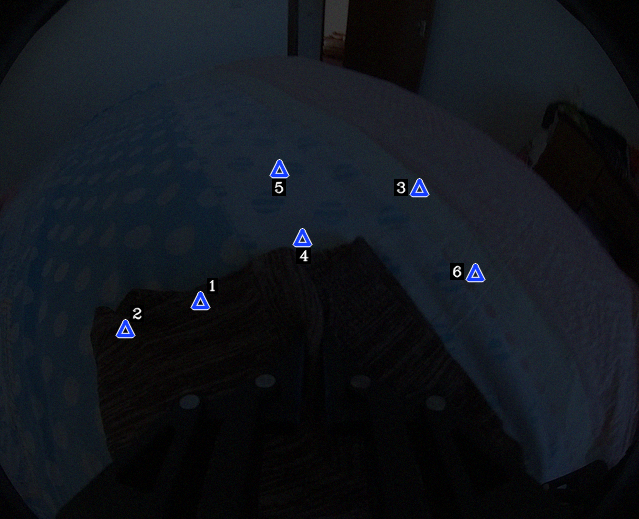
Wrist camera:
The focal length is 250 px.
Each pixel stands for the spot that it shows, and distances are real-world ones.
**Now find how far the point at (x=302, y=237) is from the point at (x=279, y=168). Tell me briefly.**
Approximately 0.100 m.

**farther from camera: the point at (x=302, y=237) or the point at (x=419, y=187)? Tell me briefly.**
The point at (x=419, y=187), by depth.

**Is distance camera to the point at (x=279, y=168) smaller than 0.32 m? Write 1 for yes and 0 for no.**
1

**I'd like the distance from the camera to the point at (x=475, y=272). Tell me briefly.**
The camera is 0.190 m from the point at (x=475, y=272).

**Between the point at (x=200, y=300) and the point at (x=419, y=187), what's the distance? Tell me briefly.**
The distance is about 0.249 m.

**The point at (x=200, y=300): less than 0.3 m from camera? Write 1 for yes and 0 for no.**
1

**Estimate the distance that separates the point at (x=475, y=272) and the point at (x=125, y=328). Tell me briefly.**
I'd say 0.292 m.

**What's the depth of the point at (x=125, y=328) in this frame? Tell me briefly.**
I'd say 0.132 m.

